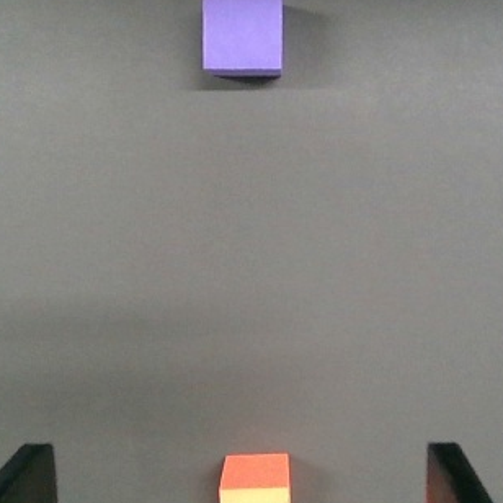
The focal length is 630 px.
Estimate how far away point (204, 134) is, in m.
0.557
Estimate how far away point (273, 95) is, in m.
0.550
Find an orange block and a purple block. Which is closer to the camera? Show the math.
Orange block: pixel (257, 480), depth ≈ 55.9 cm
Purple block: pixel (242, 20), depth ≈ 48.7 cm
Comparison: 48.7 < 55.9
Closer to the camera: purple block
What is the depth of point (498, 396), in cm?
58.9
